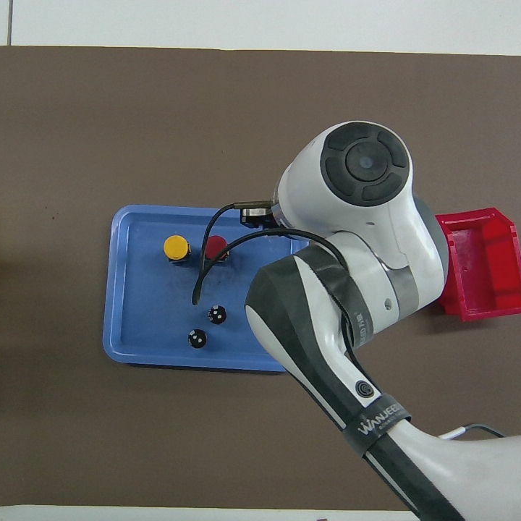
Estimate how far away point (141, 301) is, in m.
0.849
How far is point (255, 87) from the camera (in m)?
0.890
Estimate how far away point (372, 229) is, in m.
0.395
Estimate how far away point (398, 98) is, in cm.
88.8
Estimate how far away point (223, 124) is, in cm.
88.6
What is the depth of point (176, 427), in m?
0.827
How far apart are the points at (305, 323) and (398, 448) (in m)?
0.112
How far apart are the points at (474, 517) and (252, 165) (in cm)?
65.7
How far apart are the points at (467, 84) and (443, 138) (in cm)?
11.0
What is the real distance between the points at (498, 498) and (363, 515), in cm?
56.2
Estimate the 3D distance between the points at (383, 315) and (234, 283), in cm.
44.4
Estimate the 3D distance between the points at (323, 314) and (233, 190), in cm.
50.5
